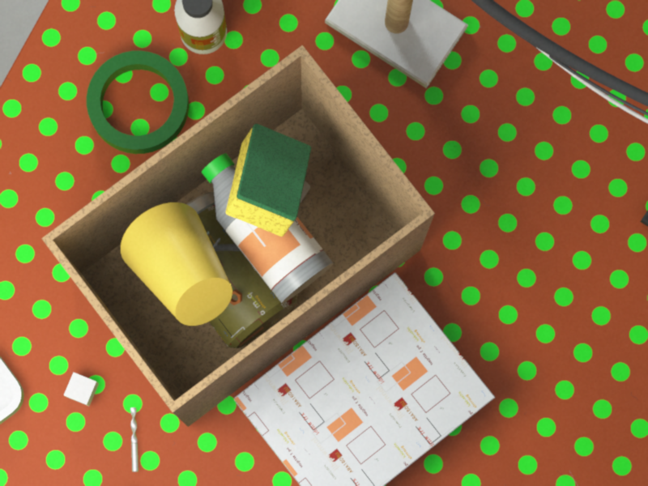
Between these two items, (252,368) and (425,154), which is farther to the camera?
(425,154)

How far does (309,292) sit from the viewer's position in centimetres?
191.8

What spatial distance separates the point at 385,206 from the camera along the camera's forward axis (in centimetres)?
189.4

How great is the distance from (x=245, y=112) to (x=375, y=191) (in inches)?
6.95

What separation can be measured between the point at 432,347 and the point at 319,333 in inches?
4.47

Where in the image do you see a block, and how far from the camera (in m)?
(81, 389), 1.879 m

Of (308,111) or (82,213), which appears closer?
(82,213)

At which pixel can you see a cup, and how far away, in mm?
(177, 262), 1707 mm

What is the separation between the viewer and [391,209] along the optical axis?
1868 mm

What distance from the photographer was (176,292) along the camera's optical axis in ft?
5.569

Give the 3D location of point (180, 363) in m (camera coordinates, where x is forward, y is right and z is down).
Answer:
(1.906, -0.147, 0.123)

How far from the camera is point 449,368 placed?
6.066 feet

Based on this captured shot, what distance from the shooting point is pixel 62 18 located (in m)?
1.965

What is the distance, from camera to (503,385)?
1.908 meters

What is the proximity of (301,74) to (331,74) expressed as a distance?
0.526ft

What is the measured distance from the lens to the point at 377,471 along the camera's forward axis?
6.012 feet

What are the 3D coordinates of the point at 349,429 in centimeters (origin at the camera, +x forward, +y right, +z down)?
(183.9, 2.5, 18.4)

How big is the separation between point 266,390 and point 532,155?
0.376 meters
